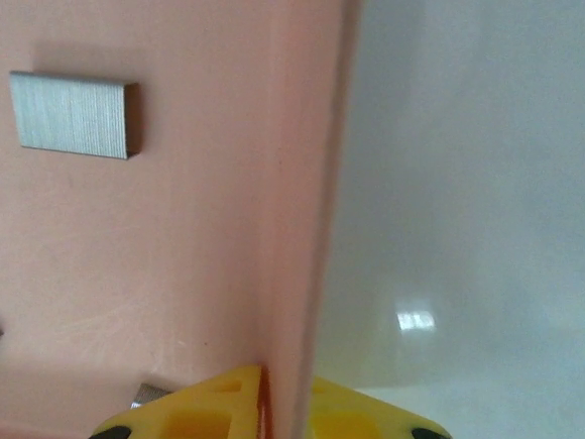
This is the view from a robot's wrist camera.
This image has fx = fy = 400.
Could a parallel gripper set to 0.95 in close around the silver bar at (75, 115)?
Yes.

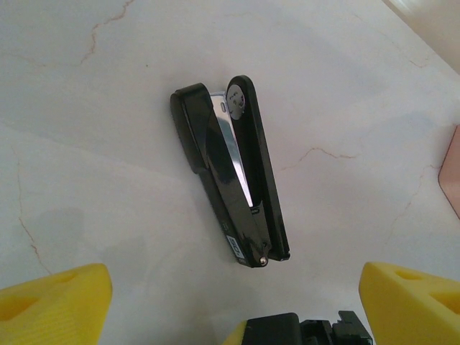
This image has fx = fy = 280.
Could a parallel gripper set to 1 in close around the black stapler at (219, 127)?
No.

